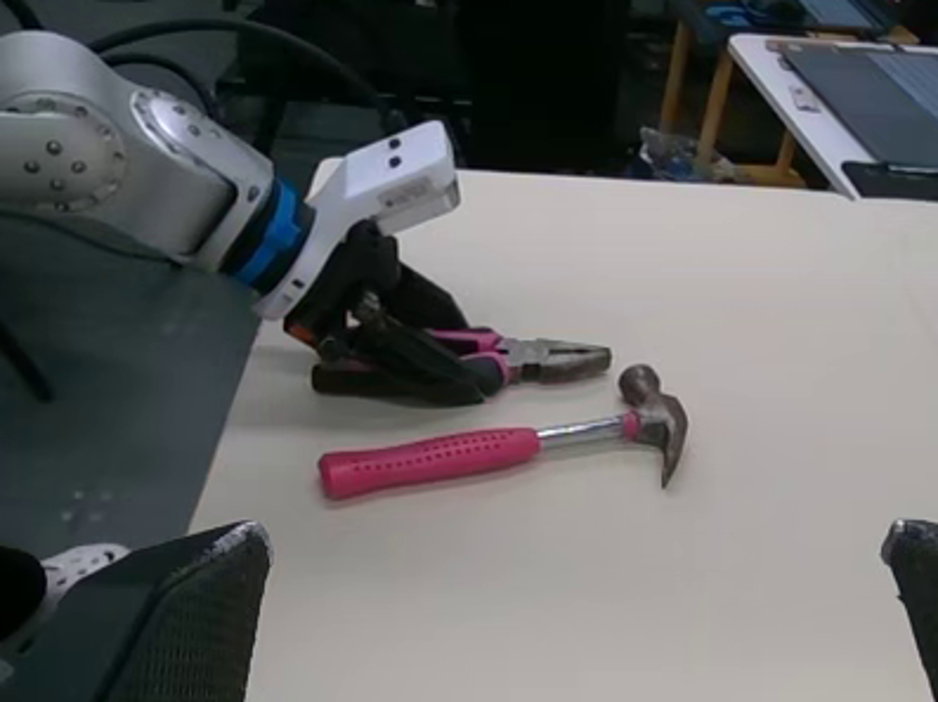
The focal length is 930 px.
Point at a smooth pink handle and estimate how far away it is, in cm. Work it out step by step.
Pixel: (350, 473)
Edges: (323, 478), (540, 445)
Size in the image = √((540 - 323)² + (478 - 445)²) = 219 px
True size ≈ 10.0 cm
Depth = focal length × true size / size in the image = 930 × 10.0 / 219 = 42.5 cm
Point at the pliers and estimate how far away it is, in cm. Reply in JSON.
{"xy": [497, 360], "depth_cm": 47.4}
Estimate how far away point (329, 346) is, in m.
0.447
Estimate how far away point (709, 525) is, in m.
0.412
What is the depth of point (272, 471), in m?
0.423
